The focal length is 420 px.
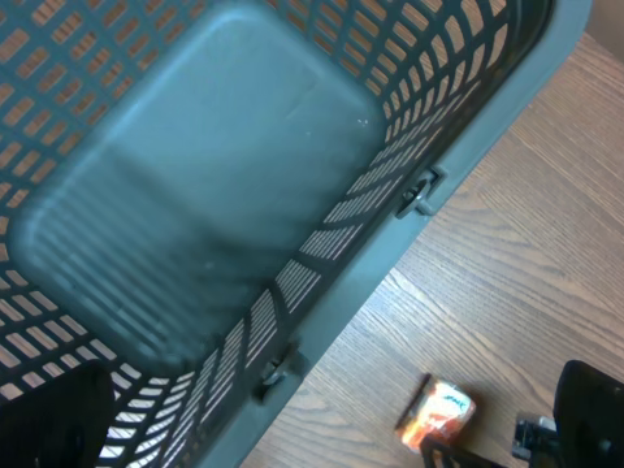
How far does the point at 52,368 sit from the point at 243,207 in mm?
222

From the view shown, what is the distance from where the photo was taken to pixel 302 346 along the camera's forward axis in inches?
7.03

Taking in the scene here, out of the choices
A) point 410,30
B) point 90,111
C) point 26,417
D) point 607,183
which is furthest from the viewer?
point 607,183

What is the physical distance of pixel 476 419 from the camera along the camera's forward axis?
46.0 centimetres

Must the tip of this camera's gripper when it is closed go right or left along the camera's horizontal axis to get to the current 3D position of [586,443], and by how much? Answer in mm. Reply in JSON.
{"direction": "right", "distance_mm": 51}

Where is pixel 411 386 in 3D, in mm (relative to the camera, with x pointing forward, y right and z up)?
(459, 109, -168)

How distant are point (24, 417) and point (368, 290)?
139mm

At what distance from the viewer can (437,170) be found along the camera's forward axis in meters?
0.183

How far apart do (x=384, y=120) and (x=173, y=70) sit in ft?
0.743

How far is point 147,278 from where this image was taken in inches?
17.34

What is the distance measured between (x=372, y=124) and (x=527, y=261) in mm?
238

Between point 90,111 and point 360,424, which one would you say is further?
point 360,424

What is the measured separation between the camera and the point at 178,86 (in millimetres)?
445

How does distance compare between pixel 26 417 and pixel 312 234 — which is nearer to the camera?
pixel 26 417

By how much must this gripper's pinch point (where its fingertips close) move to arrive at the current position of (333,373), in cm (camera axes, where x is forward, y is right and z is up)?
(36.1, 2.1, -11.7)

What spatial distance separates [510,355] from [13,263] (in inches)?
20.84

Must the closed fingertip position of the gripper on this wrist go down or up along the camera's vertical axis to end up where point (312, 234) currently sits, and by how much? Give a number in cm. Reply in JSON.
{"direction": "up", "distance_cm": 3.3}

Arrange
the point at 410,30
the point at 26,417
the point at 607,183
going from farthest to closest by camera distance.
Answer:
the point at 607,183, the point at 410,30, the point at 26,417

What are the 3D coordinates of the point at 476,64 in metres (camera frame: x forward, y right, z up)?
(0.275, 0.109, 0.112)

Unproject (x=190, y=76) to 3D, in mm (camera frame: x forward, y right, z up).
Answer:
(445, -127, 165)

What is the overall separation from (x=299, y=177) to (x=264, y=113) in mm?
77

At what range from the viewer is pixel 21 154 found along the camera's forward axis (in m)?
0.369

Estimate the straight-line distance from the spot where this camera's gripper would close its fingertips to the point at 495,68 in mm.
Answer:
183

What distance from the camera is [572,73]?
0.496 m

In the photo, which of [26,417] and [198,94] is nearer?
[26,417]

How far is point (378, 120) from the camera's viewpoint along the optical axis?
0.449m

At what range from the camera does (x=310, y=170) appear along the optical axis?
452 mm
